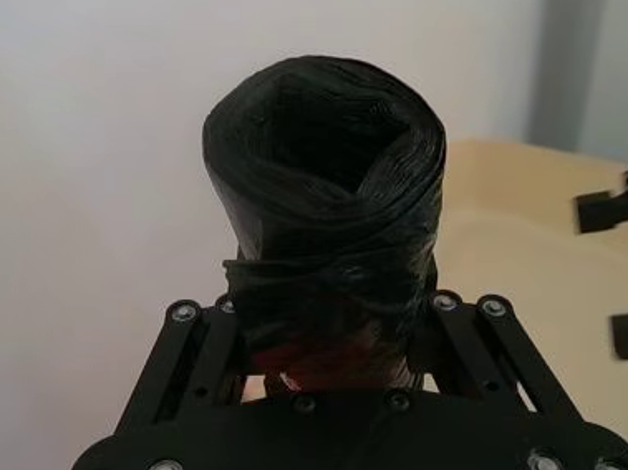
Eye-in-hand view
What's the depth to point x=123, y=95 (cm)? 28.0 cm
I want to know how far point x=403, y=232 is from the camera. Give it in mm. 121 mm
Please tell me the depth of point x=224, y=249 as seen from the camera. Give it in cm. 38.0 cm
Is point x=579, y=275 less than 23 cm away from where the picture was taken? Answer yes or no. No
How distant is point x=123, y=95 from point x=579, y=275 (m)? 0.416 m
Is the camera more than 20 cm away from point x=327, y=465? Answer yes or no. No
